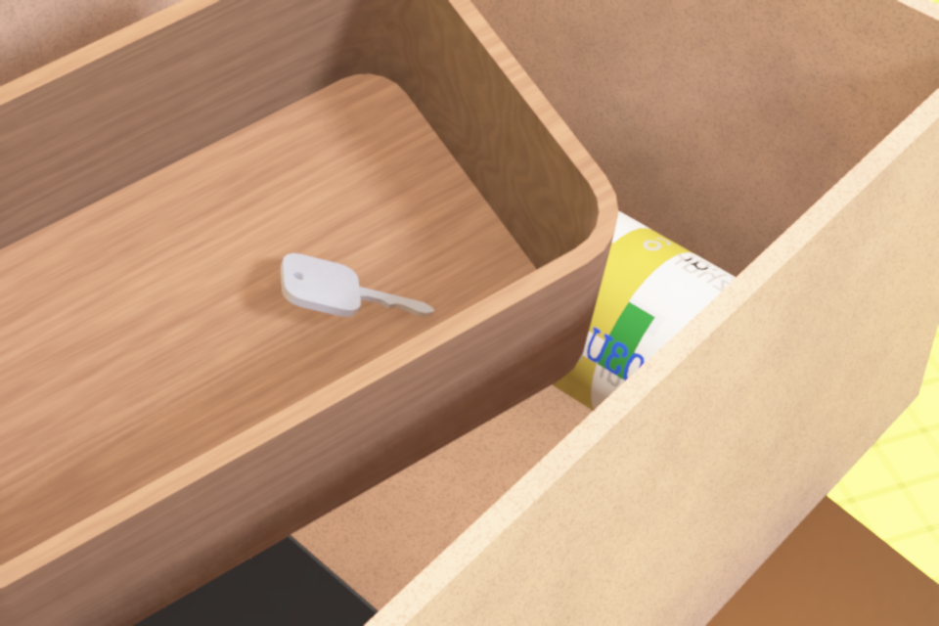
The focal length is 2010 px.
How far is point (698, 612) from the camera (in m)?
0.671
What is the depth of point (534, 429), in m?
0.742
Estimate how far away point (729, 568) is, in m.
0.674
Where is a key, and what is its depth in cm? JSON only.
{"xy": [335, 289], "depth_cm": 63.9}
